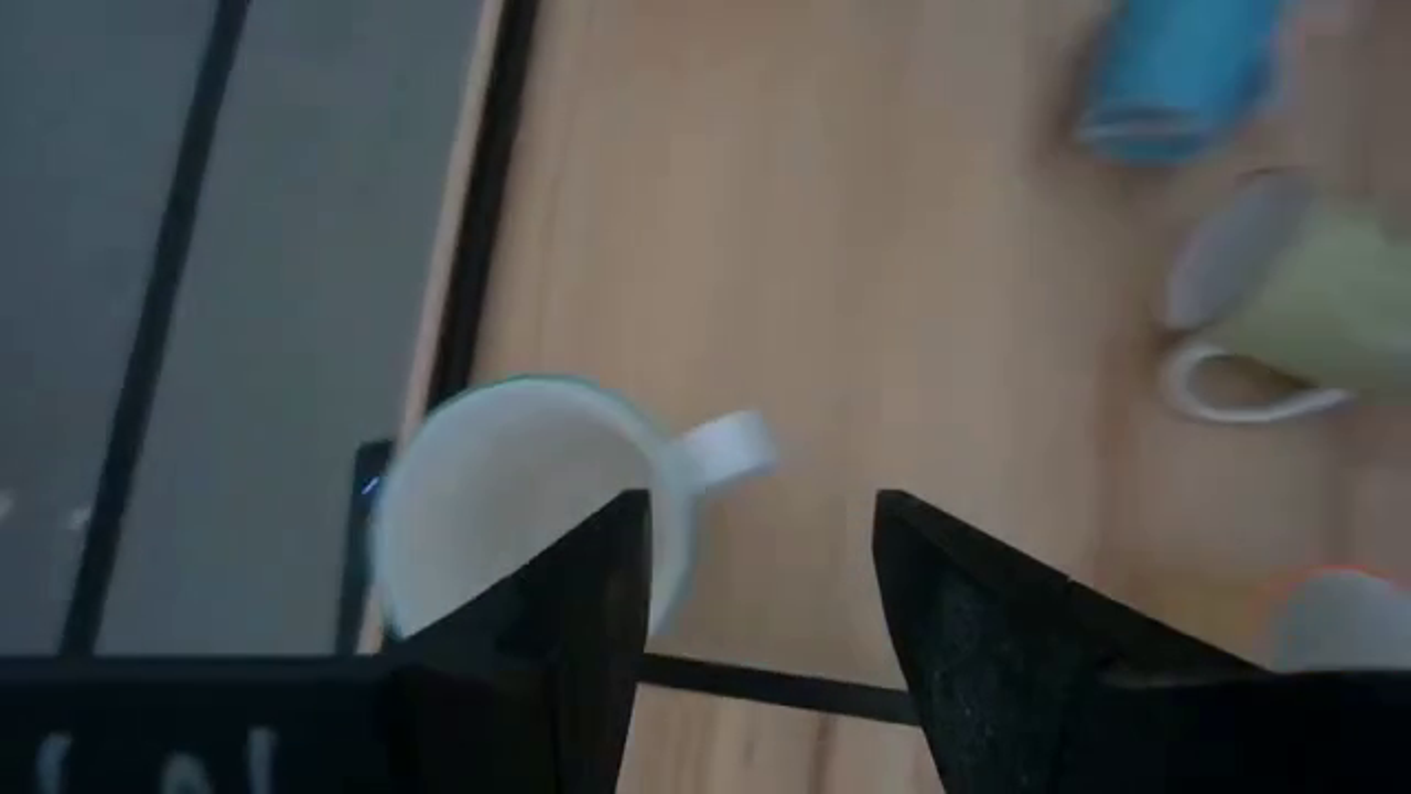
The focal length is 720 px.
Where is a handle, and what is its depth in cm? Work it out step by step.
Pixel: (728, 451)
Endpoints: (689, 466), (769, 434)
Apparent size = √((769 - 689)² + (466 - 434)²) = 86 px
Actual size ≈ 2.4 cm
Depth = focal length × actual size / apparent size = 720 × 2.4 / 86 = 20.1 cm
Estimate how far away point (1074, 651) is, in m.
0.060
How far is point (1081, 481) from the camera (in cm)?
41.4
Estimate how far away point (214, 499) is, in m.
1.300
